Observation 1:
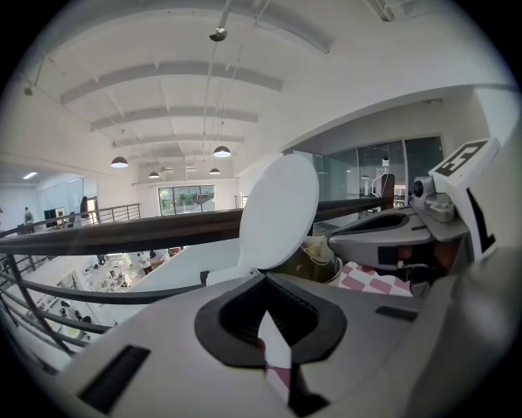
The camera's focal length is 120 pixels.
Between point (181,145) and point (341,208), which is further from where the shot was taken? It's point (181,145).
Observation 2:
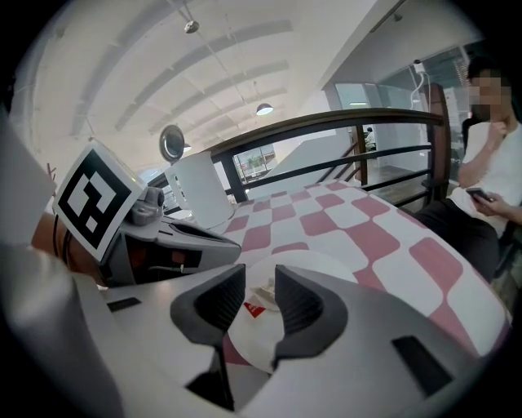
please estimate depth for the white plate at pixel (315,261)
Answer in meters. Its depth is about 0.15 meters.
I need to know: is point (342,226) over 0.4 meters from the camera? No.
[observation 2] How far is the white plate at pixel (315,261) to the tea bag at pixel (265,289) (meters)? About 0.08 meters, straight-line.
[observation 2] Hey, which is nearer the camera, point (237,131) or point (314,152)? point (314,152)
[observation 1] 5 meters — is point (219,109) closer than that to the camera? Yes.
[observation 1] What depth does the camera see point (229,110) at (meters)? Somewhere near 3.29 meters.
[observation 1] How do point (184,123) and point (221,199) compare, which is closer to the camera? Point (184,123) sits closer.
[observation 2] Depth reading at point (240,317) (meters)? About 0.11 meters.
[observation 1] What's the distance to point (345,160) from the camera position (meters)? The depth is 3.33 meters.
